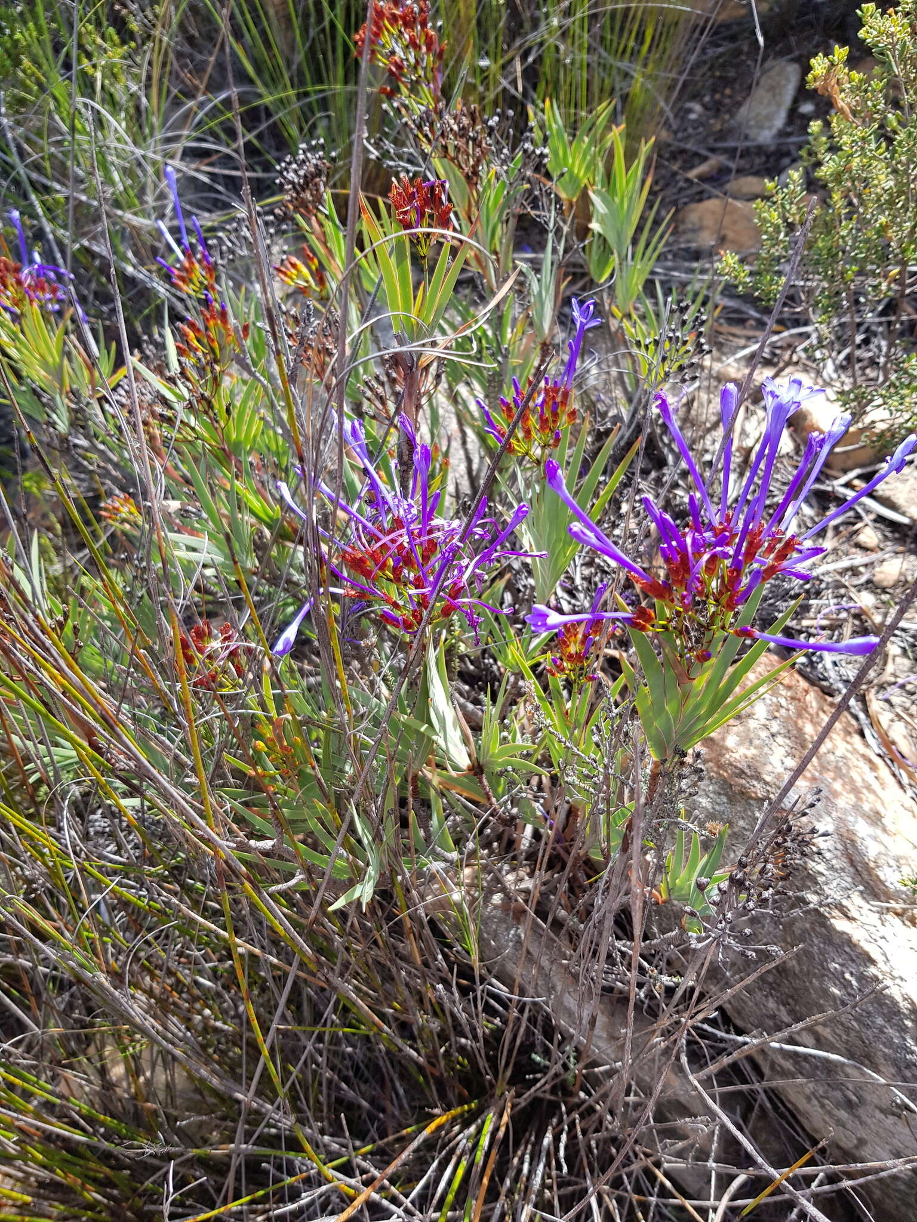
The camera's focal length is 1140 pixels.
In terms of distance to the camera, between the red flower cluster at pixel x=208, y=347 and the narrow flower tube at pixel x=817, y=645 the larger belongs to the red flower cluster.
The red flower cluster at pixel x=208, y=347 and the narrow flower tube at pixel x=817, y=645 are 29 centimetres apart.
The z-distance from the camera to the purple flower at pixel x=405, y=548 is 37 centimetres.
The purple flower at pixel x=405, y=548 and pixel x=560, y=725 sit about 10 centimetres from each other.
